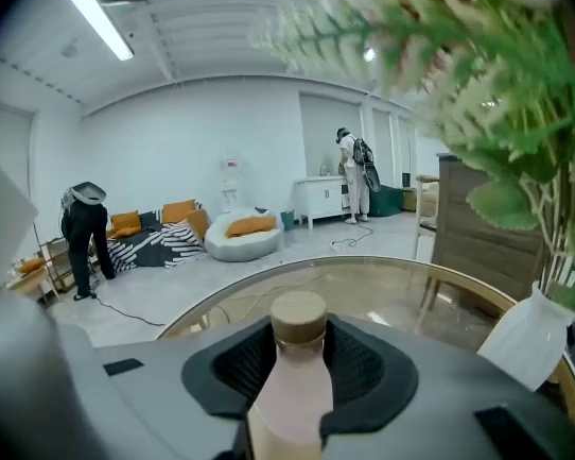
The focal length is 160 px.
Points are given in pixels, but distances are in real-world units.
How far would I have to move to get from the spot at pixel (207, 159) to the spot at pixel (313, 182) in a straight line?

1.70 m

How far would I have to move to get from the spot at pixel (250, 141) to the spot at pixel (307, 111) in a straight line?

1.26 m

How far would I have to move to get from the spot at pixel (250, 168) to the spot at pixel (397, 155) in a straight line?

3.61 m

What's the depth of the spot at pixel (250, 141) in this frame?

2.44 m

i need the depth for the spot at pixel (250, 168)

2.53 m

depth of the spot at pixel (313, 182) relative to the spot at pixel (439, 192), how much more

1.87 m

How far from the camera would you say the spot at pixel (307, 111) is?

2.62 m

the spot at pixel (207, 159) further than 3 m from cam
Reply YES or NO.

NO

